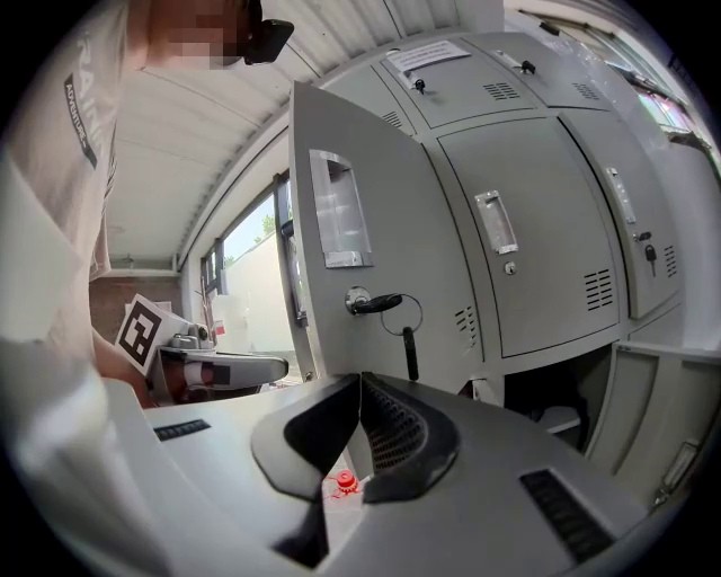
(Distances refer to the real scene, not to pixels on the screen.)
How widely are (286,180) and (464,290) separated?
2064 mm

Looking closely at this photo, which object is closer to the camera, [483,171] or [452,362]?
[452,362]

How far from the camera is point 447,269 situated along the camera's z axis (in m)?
0.202

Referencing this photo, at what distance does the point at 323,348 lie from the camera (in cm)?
10.9

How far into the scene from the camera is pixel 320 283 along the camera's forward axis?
0.114 meters

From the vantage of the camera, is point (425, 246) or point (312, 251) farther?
point (425, 246)

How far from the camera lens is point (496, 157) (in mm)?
211

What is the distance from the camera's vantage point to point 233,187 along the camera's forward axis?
4.919 feet

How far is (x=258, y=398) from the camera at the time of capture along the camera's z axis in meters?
0.064

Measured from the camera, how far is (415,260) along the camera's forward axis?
16.1cm

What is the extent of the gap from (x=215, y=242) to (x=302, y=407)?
3317 millimetres

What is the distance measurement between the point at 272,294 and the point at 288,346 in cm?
55.0

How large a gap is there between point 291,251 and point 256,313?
0.920m

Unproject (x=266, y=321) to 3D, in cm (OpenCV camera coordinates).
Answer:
(-104.3, 35.9, 169.6)

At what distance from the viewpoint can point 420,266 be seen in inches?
6.50

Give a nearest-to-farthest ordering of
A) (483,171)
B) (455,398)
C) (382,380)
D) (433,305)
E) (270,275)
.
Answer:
(455,398), (382,380), (433,305), (483,171), (270,275)

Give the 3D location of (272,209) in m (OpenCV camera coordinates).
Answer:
(-0.992, -0.879, 1.647)

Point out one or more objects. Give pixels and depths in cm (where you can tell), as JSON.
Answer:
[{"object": "open door", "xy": [389, 242], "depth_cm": 14.7}, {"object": "key", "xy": [377, 301]}]
